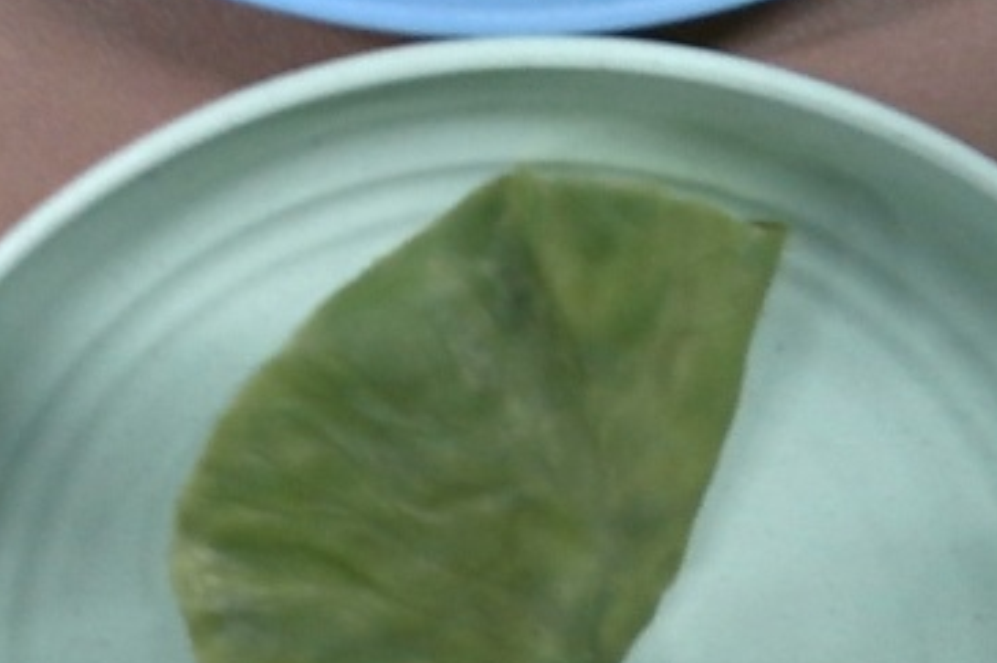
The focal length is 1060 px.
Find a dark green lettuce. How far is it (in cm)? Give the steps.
Location: (434, 519)
Edge pixels: (180, 520), (621, 660)
Apparent span = √((621 - 180)² + (660 - 520)²) = 463 px
True span ≈ 6.1 cm
Depth = focal length · true span / apparent span = 1060 · 6.1 / 463 = 14.0 cm
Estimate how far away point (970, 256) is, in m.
0.123
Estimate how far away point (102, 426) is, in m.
0.144
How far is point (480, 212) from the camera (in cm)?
12.9
